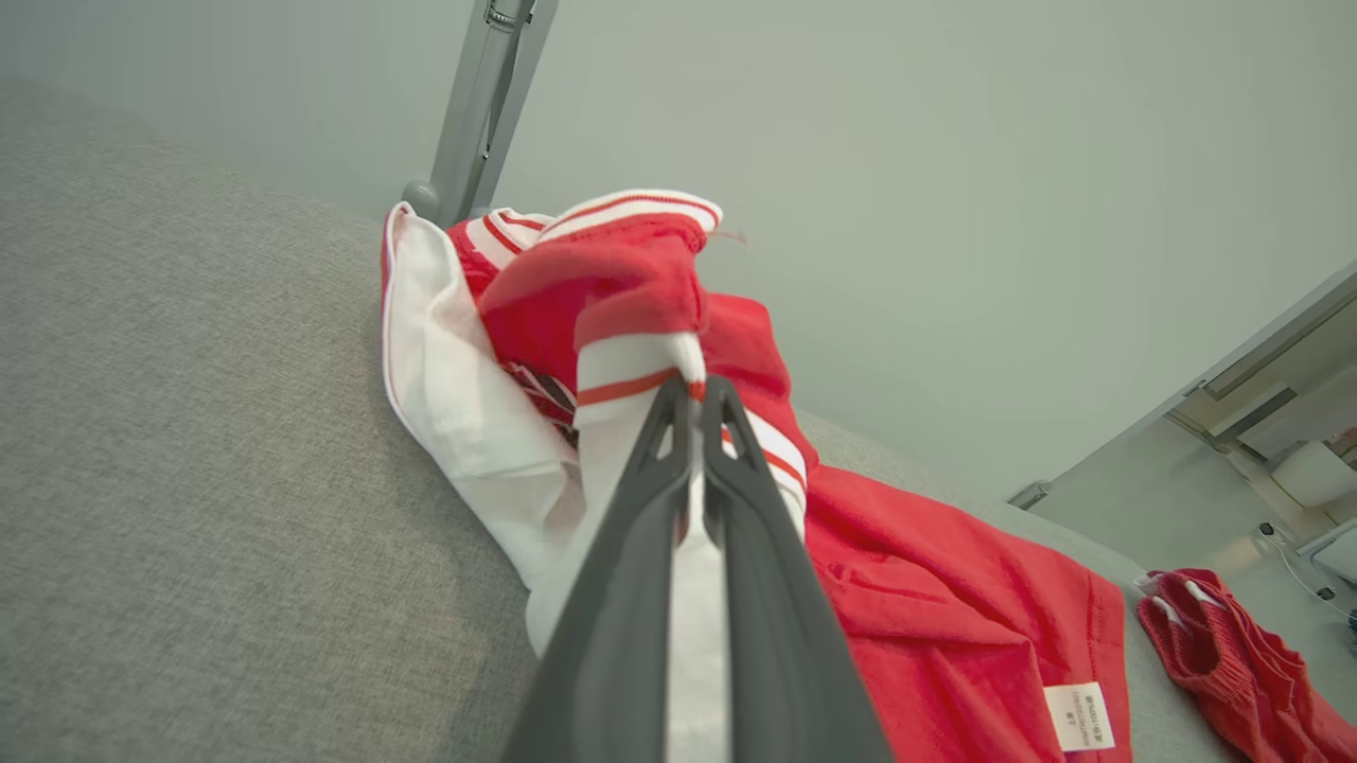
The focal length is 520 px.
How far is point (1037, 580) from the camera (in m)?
0.246
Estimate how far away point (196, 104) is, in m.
0.481
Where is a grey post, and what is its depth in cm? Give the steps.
Pixel: (481, 105)
Endpoints: (451, 95), (517, 120)
Span in the image = √((517 - 451)² + (120 - 95)²) = 71 px
Physical span ≈ 6.3 cm
Distance = focal length × physical span / span in the image = 520 × 6.3 / 71 = 46.1 cm
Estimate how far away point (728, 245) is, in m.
0.578
